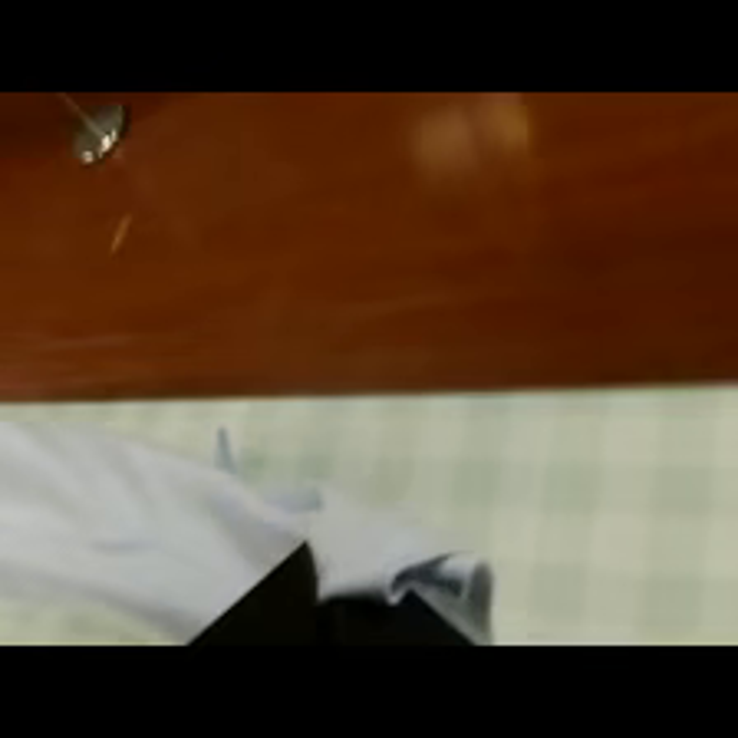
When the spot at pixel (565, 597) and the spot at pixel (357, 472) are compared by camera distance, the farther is the spot at pixel (357, 472).
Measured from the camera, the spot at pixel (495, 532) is 0.586 meters away.
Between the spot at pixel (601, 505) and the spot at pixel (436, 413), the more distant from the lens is the spot at pixel (436, 413).
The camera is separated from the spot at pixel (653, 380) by 0.577 meters.
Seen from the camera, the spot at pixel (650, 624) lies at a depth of 0.513 meters.
